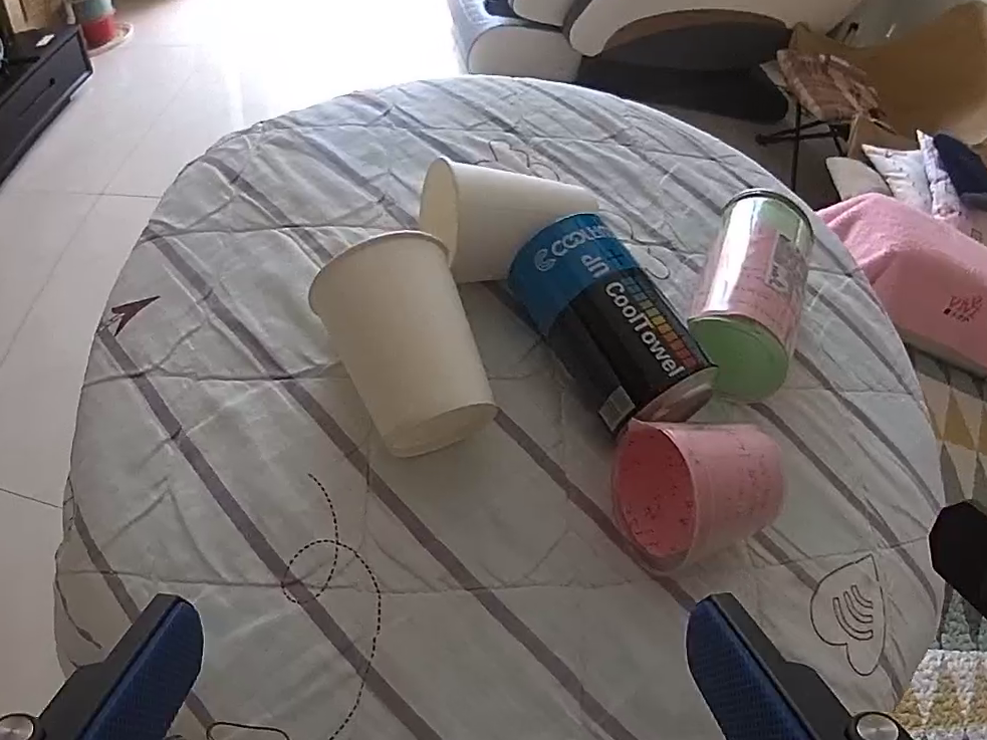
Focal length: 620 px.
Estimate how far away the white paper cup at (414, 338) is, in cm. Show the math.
Actual span ≈ 5.9 cm
Edge pixels: (349, 374), (464, 312)
Span in pixels = √((464 − 349)² + (374 − 312)²) = 131 px
Distance from the camera = focal length × actual span / span in pixels = 620 × 5.9 / 131 = 27.9 cm
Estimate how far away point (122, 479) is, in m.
0.277
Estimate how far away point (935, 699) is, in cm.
57.0
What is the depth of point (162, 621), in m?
0.098
